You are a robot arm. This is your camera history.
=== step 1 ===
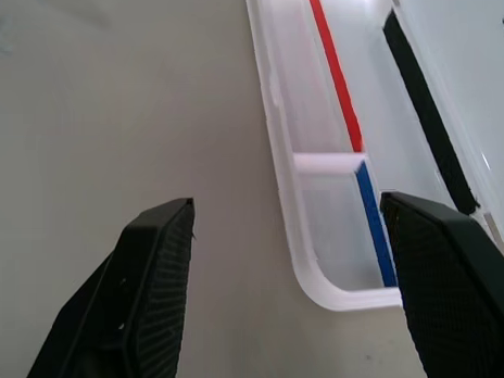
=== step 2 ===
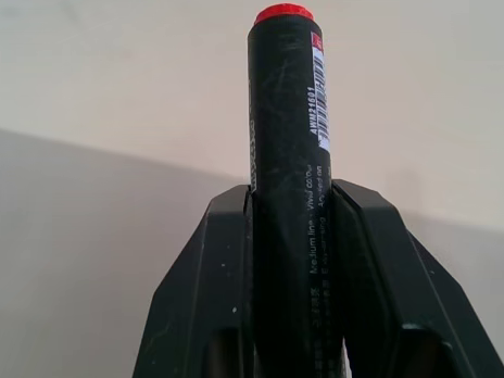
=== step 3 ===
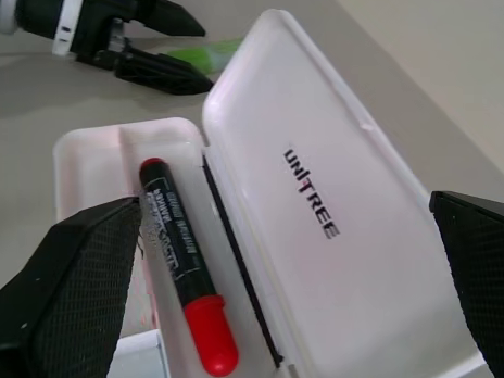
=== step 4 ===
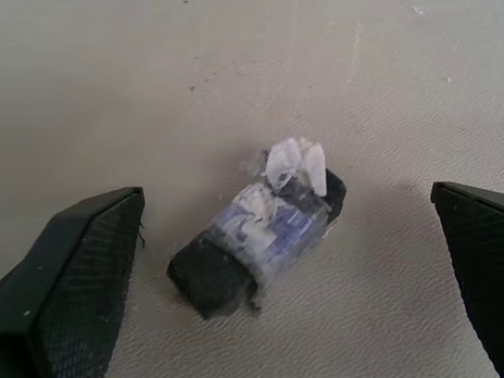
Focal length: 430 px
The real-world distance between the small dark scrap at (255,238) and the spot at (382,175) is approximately 45 millimetres.
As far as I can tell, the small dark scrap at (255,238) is 86 millimetres from the camera.
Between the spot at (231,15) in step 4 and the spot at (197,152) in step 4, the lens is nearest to the spot at (197,152) in step 4.
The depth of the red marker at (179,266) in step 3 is 222 millimetres.
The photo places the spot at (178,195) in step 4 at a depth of 109 millimetres.
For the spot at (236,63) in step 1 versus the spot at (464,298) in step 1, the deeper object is the spot at (236,63) in step 1.
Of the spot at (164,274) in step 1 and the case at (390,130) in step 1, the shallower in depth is the spot at (164,274) in step 1.
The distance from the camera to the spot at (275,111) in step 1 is 229 millimetres.
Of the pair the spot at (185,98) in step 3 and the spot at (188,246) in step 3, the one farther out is the spot at (185,98) in step 3.
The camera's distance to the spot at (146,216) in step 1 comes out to 85 millimetres.
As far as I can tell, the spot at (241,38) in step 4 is 138 millimetres from the camera.
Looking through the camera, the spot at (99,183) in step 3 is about 269 millimetres away.
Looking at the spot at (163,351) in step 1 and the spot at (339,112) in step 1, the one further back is the spot at (339,112) in step 1.
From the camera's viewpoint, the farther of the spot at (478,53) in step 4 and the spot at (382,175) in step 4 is the spot at (478,53) in step 4.
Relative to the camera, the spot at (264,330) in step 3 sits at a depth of 218 millimetres.
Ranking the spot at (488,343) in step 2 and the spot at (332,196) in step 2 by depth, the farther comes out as the spot at (332,196) in step 2.
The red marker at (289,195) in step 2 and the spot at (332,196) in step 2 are 9 millimetres apart.
